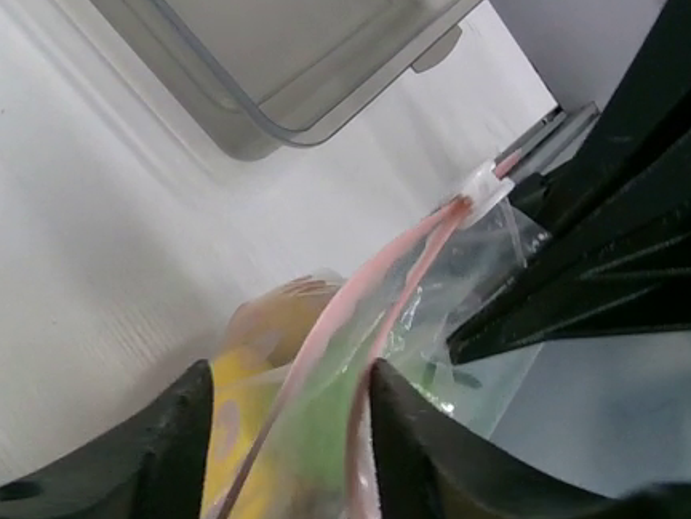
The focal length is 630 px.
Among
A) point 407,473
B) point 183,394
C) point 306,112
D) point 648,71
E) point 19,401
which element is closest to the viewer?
point 407,473

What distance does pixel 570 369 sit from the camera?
64.2 centimetres

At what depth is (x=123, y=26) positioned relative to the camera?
45.7cm

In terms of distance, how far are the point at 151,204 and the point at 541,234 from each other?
328 millimetres

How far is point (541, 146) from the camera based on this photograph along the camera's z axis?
73.0 centimetres

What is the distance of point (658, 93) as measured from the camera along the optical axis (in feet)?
0.491

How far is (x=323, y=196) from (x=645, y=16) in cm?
47.8

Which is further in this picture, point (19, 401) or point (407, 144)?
point (407, 144)

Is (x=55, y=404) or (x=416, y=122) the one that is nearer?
(x=55, y=404)

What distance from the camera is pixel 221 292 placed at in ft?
1.454

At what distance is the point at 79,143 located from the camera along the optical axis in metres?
0.416

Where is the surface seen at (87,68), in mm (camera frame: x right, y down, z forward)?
(-184, -136, 438)

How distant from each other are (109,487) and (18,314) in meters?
0.336

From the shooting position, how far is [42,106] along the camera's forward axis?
1.343 ft

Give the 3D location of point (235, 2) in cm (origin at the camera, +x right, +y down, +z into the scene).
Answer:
(-9.5, -22.1, 54.6)

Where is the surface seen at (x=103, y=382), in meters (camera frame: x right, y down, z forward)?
(-0.152, 0.077, 0.378)

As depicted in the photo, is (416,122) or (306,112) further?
(416,122)

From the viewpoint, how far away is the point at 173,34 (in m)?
0.403

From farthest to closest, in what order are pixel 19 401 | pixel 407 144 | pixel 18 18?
1. pixel 407 144
2. pixel 18 18
3. pixel 19 401

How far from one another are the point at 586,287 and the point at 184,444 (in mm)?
111

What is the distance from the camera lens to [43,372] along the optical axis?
0.362 meters

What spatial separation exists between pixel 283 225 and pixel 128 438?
1.330ft

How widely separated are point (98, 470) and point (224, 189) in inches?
15.93
